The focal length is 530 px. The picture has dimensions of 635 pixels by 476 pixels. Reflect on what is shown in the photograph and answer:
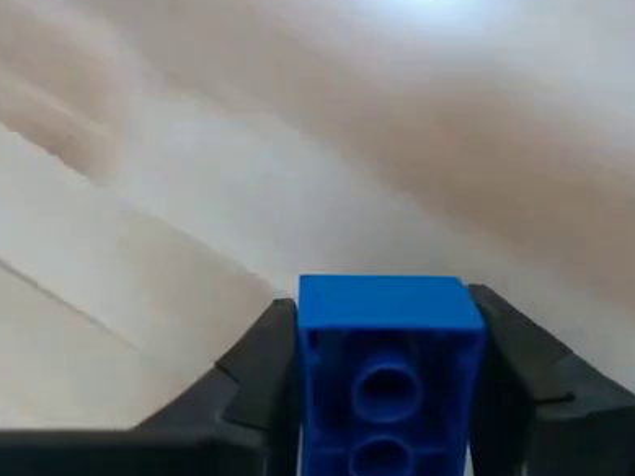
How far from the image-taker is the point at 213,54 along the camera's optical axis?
14.2cm

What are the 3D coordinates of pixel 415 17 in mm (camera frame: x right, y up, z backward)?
(24, 54, -129)

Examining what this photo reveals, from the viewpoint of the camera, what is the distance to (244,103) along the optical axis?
14.3 cm

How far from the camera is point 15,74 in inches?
6.17

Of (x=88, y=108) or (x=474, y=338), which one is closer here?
(x=474, y=338)

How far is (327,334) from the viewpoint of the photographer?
0.084 m

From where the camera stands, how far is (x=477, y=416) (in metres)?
0.074

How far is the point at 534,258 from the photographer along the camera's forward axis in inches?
5.35

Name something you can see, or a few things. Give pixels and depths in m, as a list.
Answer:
- blue block (389, 364): 0.084 m

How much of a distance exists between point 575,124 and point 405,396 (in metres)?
0.081

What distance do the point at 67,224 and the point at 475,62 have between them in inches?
5.07

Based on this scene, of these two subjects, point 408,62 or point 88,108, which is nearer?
point 408,62

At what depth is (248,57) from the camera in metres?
0.140

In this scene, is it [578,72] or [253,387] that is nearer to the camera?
[253,387]

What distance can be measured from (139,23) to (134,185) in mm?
46

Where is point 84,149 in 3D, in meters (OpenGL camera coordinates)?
(-0.071, 0.027, -0.157)

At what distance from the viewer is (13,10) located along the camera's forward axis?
0.499ft

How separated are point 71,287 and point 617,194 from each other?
0.527ft
